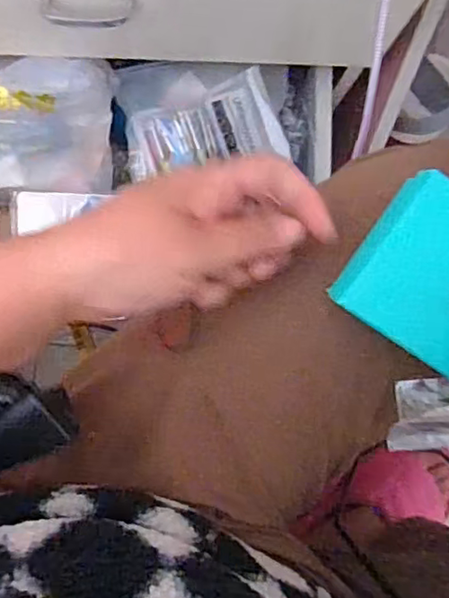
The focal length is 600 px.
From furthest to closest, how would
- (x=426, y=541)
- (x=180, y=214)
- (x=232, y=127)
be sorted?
(x=426, y=541)
(x=232, y=127)
(x=180, y=214)

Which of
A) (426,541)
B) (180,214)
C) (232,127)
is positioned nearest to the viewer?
(180,214)

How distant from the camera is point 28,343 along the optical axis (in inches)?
10.67

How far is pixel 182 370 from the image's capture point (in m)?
0.343

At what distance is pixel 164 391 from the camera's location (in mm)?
344

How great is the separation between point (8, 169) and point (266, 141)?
24.4cm

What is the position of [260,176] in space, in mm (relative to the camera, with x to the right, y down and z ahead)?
(17, -63, 307)

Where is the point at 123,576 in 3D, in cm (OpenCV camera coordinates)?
(-3.6, 9.6, 20.5)

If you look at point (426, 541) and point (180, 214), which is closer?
point (180, 214)

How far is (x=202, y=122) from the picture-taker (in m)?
0.564

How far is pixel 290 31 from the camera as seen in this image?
651 mm

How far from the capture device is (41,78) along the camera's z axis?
1.779 feet

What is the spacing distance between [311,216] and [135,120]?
12.82 inches

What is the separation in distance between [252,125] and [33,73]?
0.697ft

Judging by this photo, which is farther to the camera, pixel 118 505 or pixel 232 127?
pixel 232 127

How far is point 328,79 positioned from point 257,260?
0.373m

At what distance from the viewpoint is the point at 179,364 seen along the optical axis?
342 millimetres

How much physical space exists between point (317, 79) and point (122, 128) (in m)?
0.200

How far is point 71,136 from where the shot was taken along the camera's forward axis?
0.547 meters

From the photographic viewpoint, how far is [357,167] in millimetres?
377

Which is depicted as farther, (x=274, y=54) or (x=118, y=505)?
(x=274, y=54)

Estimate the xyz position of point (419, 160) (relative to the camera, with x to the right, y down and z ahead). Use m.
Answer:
(0.113, -0.082, 0.366)

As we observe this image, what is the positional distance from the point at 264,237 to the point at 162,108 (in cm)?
32.4
